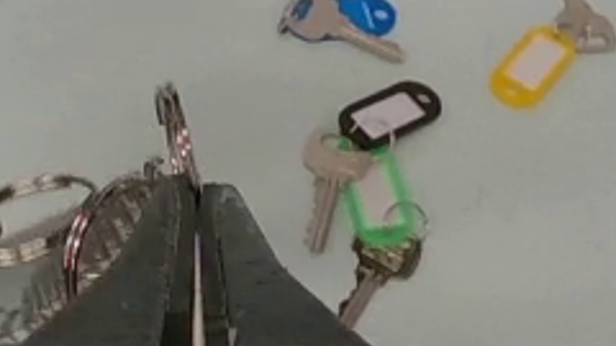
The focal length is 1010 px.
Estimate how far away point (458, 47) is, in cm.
42.9
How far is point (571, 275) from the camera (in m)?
0.374
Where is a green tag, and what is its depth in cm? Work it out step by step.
Position in the image: (386, 219)
Edges: (365, 174), (398, 244)
Span in pixels = √((398 − 365)² + (244 − 174)²) = 77 px
Actual span ≈ 2.9 cm
Distance from the camera = focal length × actual span ÷ span in pixels = 1010 × 2.9 ÷ 77 = 38.0 cm
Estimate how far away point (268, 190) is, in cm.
38.0
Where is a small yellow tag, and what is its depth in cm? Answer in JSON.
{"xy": [540, 57], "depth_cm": 42.8}
